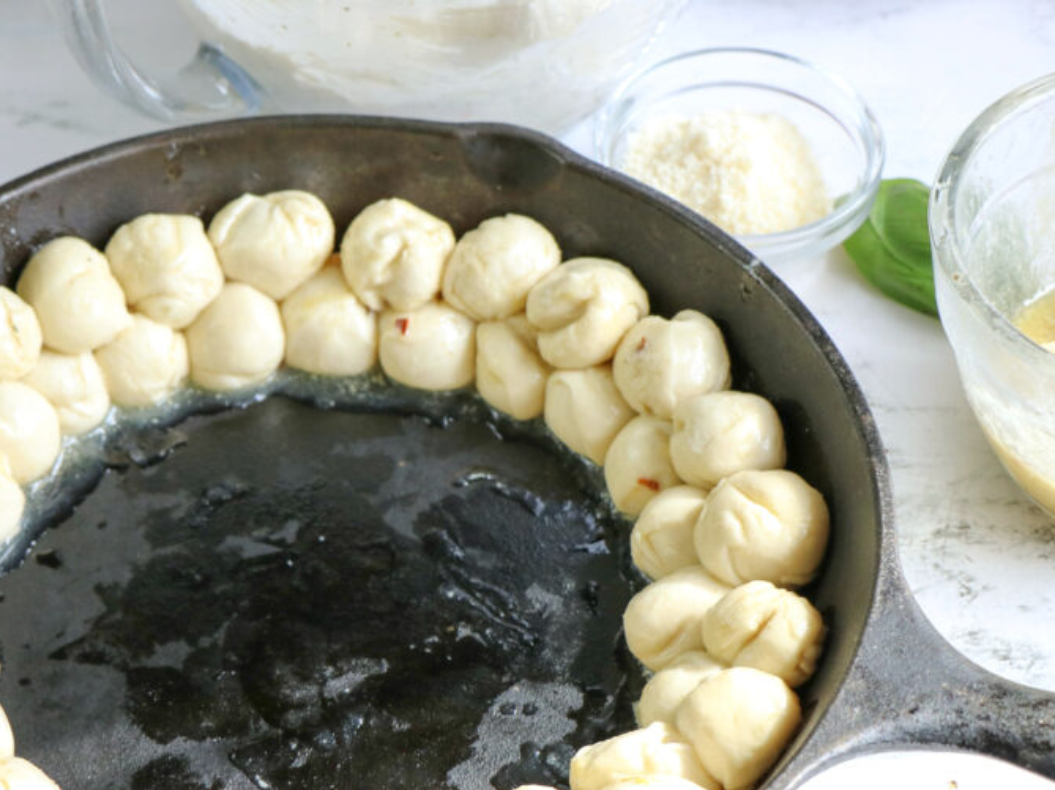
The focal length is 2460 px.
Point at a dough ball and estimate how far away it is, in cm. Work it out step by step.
Location: (636, 759)
Edges: (568, 765), (696, 754)
Apparent span = √((696 − 568)² + (765 − 754)²) = 128 px
Real span ≈ 3.3 cm
Distance from the camera = focal length × real span / apparent span = 2460 × 3.3 / 128 = 63.4 cm
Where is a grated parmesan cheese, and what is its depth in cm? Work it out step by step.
Location: (732, 169)
Edges: (628, 142), (825, 194)
Apparent span = √((825 − 628)² + (194 − 142)²) = 204 px
Real span ≈ 6.6 cm
Distance from the camera = focal length × real span / apparent span = 2460 × 6.6 / 204 = 79.6 cm
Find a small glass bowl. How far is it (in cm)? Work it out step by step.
Location: (762, 93)
Edges: (633, 74), (879, 178)
Apparent span = √((879 − 633)² + (178 − 74)²) = 267 px
Real span ≈ 8.9 cm
Distance from the camera = focal length × real span / apparent span = 2460 × 8.9 / 267 = 82.0 cm
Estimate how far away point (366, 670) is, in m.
0.692
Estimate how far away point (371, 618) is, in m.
0.704
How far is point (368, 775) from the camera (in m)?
0.668
